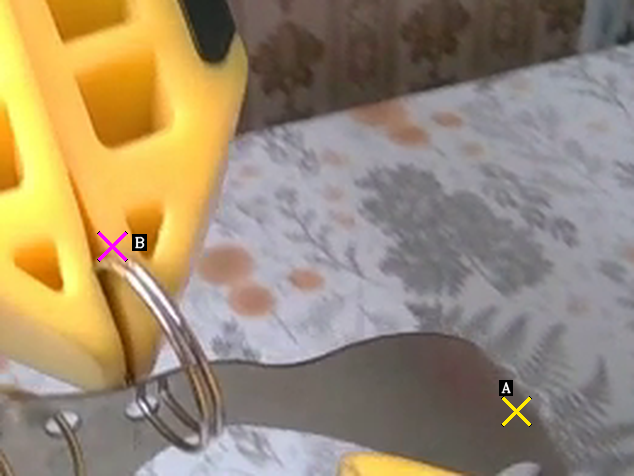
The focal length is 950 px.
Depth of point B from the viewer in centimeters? 10.5
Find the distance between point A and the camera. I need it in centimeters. 53.7
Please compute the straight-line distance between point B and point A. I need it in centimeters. 45.8
